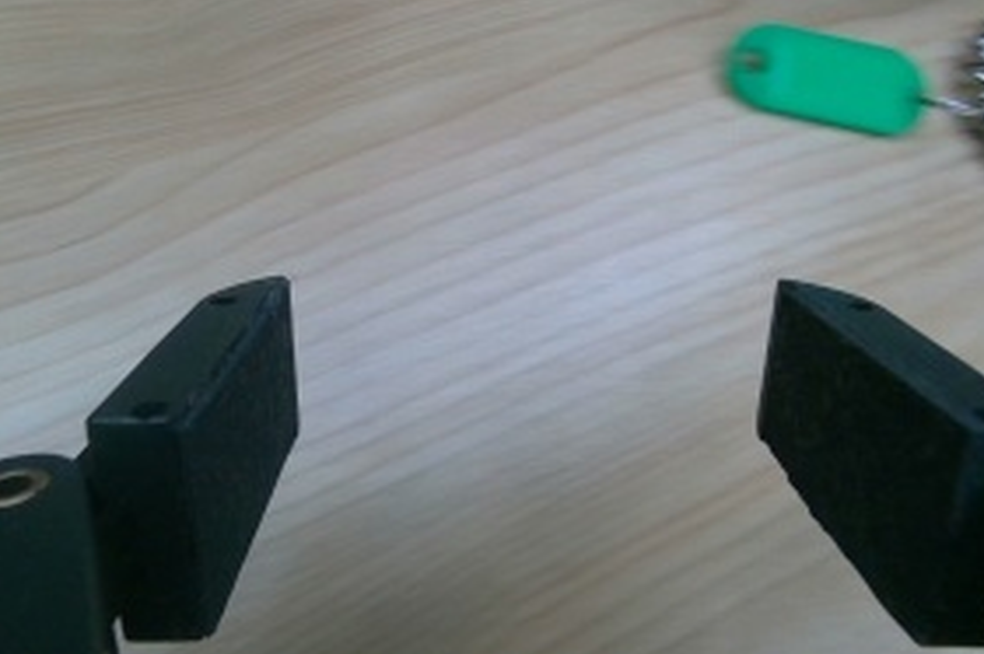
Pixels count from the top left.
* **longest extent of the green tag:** 0.046 metres
